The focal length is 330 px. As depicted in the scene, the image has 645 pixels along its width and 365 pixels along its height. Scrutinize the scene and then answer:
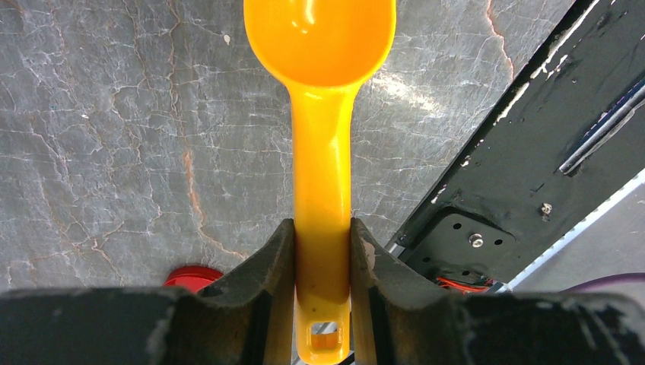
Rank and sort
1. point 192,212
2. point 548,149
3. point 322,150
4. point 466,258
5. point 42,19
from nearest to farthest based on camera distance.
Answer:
1. point 322,150
2. point 42,19
3. point 548,149
4. point 192,212
5. point 466,258

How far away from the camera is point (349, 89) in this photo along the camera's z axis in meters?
0.119

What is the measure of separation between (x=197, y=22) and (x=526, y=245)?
0.928ft

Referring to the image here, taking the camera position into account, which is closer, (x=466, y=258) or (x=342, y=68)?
(x=342, y=68)

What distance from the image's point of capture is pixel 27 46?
0.180m

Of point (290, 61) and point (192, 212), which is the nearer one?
point (290, 61)

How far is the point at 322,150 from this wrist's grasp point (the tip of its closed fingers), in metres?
0.041

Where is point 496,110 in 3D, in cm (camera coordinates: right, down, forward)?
(10.7, -4.6, 20.8)

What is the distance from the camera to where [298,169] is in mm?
125

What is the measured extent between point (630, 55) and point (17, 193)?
40.8cm

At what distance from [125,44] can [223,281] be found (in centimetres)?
16.5

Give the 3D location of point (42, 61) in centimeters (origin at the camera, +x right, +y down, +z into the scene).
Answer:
(-16.2, -6.9, 18.5)

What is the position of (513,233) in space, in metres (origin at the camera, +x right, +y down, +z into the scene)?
(0.146, 0.040, 0.258)

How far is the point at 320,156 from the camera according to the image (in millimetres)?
122

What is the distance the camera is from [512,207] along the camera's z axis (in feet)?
0.799

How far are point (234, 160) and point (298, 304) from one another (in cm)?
12.4

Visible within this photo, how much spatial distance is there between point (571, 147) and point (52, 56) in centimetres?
32.2

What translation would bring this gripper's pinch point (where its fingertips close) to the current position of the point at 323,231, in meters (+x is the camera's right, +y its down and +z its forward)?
(0.000, 0.000, -0.024)

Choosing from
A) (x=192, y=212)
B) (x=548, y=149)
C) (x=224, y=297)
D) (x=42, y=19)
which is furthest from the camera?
(x=192, y=212)

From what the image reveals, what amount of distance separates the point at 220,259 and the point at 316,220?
0.604 ft

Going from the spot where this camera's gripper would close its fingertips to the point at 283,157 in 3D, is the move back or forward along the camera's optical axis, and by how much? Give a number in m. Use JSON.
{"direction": "forward", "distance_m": 0.073}

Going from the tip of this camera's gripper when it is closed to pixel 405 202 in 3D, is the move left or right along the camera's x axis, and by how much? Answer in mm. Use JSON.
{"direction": "right", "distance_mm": 60}

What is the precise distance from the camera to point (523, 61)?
0.613ft

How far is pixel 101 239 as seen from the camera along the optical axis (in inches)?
10.46

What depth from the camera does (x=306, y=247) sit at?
0.415 ft

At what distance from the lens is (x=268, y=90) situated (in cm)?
19.6
